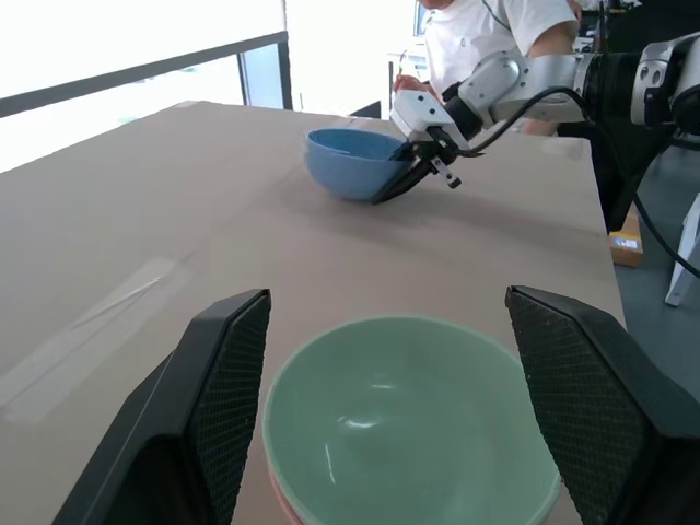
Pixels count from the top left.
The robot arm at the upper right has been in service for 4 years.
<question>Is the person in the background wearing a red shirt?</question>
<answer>No, the person's shirt is white.</answer>
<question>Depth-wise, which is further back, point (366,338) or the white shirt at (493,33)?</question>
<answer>The white shirt at (493,33).</answer>
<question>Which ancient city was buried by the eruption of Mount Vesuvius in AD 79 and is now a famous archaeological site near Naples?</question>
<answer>Pompeii was buried by that eruption.</answer>
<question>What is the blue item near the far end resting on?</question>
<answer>It is resting on the table.</answer>
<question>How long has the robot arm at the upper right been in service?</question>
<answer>4 years</answer>
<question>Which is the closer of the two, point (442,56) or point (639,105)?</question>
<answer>Point (639,105).</answer>
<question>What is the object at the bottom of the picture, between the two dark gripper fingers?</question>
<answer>A green bowl</answer>
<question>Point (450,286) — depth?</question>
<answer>Approx. 0.378m.</answer>
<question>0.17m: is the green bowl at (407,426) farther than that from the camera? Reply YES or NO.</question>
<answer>YES.</answer>
